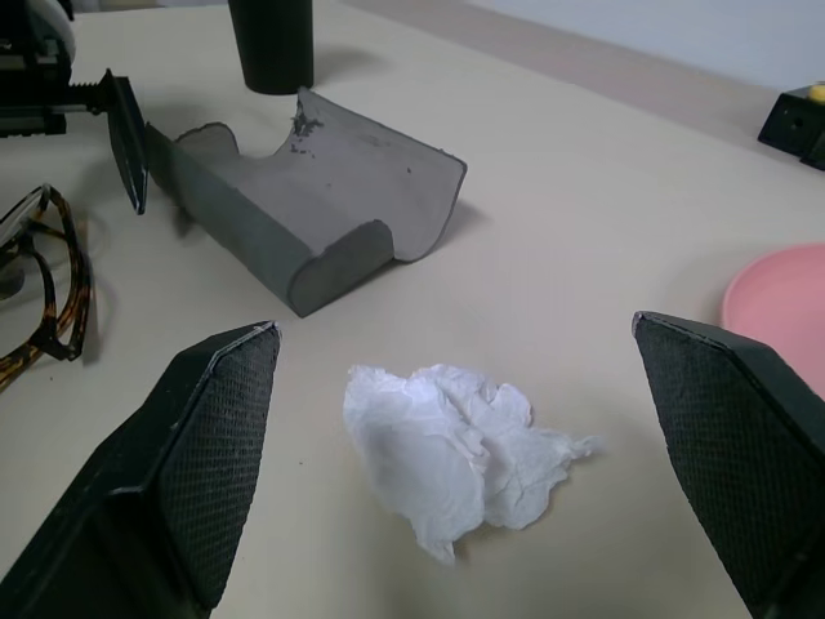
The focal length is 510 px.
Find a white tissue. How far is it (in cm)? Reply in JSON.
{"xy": [454, 457], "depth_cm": 14.5}
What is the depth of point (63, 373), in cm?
19.5
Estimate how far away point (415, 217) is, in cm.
28.6
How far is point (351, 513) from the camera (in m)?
0.159
